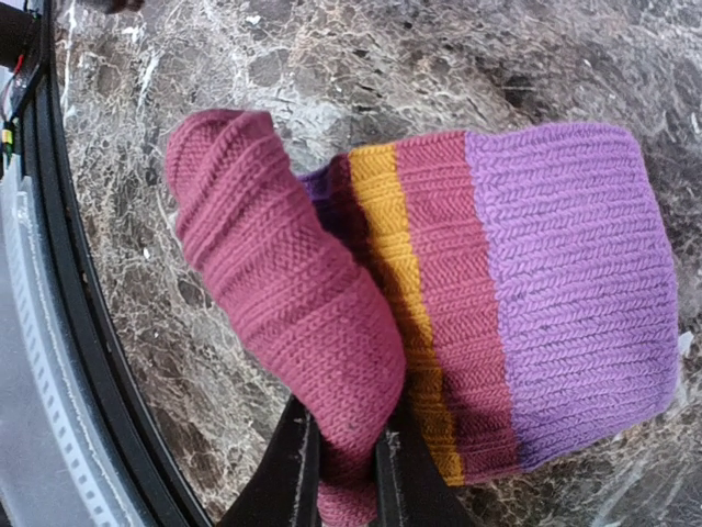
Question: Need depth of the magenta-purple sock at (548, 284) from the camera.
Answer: Somewhere near 6.5 cm.

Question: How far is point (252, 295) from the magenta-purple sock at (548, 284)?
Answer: It's about 5.5 cm.

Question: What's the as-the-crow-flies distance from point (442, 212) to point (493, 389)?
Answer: Somewhere around 3.8 cm.

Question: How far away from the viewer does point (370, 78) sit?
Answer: It's 10.3 cm away.

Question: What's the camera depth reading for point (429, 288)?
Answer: About 7.4 cm.

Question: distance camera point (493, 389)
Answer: It's about 7.2 cm away.

